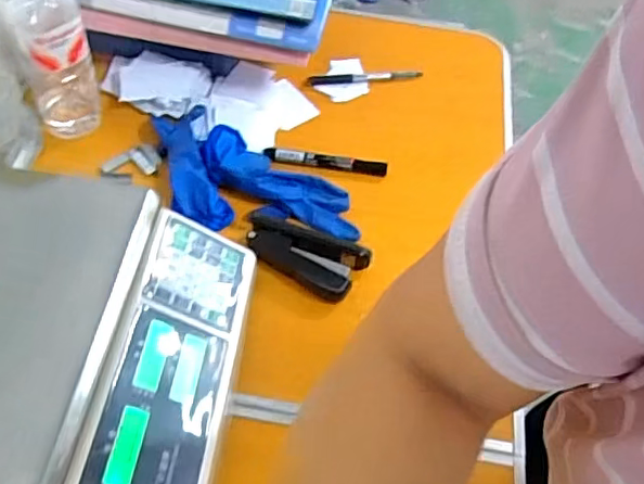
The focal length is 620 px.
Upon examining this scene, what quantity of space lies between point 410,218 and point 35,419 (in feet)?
1.340

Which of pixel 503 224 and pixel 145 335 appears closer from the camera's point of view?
pixel 503 224

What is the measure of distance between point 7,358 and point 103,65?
0.474m

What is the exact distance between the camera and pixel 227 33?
0.675m

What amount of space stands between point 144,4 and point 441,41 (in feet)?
1.219

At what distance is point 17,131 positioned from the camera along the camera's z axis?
0.635 metres

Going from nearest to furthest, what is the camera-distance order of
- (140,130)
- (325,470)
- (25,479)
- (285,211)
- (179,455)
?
1. (325,470)
2. (25,479)
3. (179,455)
4. (285,211)
5. (140,130)

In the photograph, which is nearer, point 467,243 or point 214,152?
point 467,243

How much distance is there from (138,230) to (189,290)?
0.066 metres

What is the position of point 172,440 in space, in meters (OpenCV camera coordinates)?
(-0.113, 0.150, 0.469)

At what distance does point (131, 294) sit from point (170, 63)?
1.150ft

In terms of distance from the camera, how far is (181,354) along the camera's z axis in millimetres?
501

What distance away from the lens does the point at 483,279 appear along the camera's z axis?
0.215 metres

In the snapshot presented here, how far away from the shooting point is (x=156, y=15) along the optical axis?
674 millimetres

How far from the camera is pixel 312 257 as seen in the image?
1.978 feet

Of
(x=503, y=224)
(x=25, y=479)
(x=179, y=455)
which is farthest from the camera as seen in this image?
(x=179, y=455)

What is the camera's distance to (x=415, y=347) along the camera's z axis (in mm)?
251

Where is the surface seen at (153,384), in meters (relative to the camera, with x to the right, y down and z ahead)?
(-0.130, 0.110, 0.479)

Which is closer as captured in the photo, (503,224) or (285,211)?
(503,224)

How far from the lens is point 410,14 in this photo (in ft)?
5.862

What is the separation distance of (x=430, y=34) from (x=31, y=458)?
2.197 feet

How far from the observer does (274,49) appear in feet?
2.225

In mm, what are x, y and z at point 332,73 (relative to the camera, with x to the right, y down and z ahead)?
(13, -210, 772)
